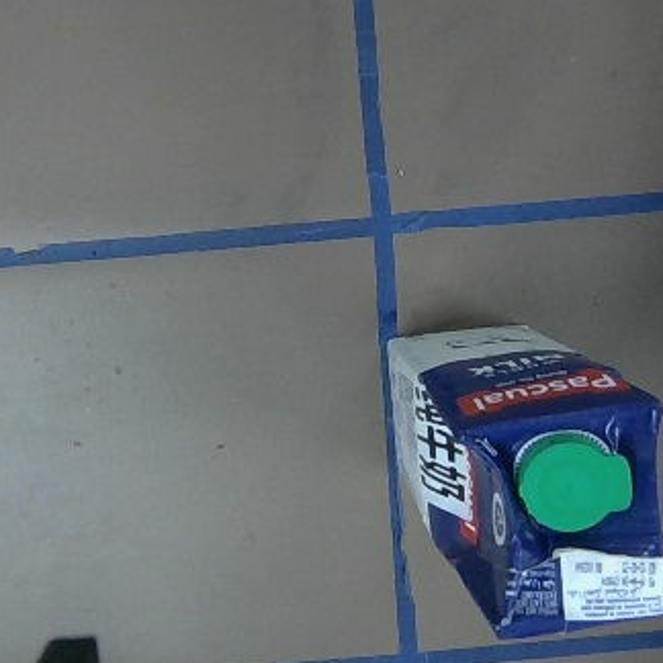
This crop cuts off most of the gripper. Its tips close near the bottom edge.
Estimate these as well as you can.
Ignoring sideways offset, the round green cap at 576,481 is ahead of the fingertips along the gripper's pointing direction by 14.9cm.
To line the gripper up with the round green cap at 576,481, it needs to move 7.3cm to the right.
